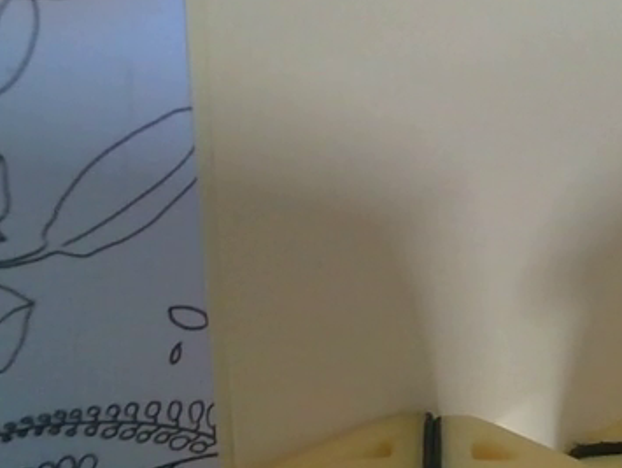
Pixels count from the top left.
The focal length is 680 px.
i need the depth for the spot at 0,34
The spot at 0,34 lies at roughly 60 millimetres from the camera.

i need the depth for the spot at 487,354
The spot at 487,354 lies at roughly 97 millimetres from the camera.

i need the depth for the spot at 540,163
The spot at 540,163 lies at roughly 93 millimetres from the camera.

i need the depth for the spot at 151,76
The spot at 151,76 lies at roughly 67 millimetres from the camera.

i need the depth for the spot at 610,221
The spot at 610,221 lies at roughly 103 millimetres from the camera.

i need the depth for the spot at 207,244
The spot at 207,244 lies at roughly 73 millimetres from the camera.

